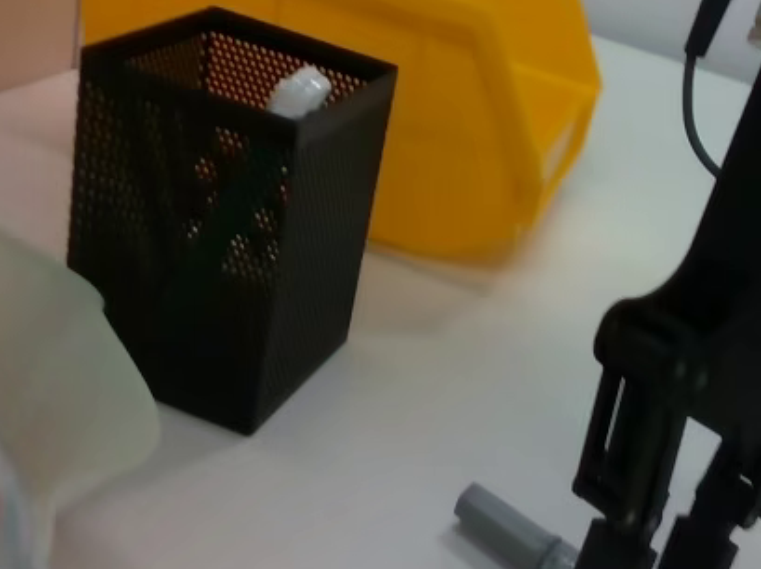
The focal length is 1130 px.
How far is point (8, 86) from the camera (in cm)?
55.0
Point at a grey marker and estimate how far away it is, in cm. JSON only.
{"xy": [525, 551], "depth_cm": 32.6}
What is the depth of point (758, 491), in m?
0.296
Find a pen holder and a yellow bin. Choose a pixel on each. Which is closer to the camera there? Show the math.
Pen holder: pixel (227, 246), depth ~ 33.7 cm
Yellow bin: pixel (400, 2), depth ~ 43.8 cm
Depths: 33.7 < 43.8
Closer: pen holder
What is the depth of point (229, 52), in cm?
39.3
